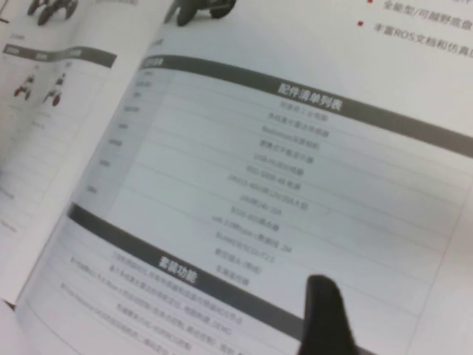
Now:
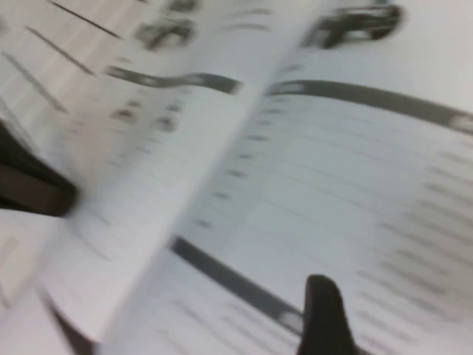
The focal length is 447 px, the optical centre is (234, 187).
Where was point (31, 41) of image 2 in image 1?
out of view
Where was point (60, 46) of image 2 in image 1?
out of view
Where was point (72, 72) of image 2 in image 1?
out of view
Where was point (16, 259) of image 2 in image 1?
out of view
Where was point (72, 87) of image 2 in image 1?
out of view
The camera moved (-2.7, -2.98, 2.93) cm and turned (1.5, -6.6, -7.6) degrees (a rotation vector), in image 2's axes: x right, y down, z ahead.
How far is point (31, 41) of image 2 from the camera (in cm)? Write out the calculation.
Same point in image 1: out of view, so can't triangulate
Estimated depth ≈ 50.5 cm
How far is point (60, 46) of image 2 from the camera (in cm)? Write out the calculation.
Same point in image 1: out of view, so can't triangulate
Estimated depth ≈ 46.0 cm
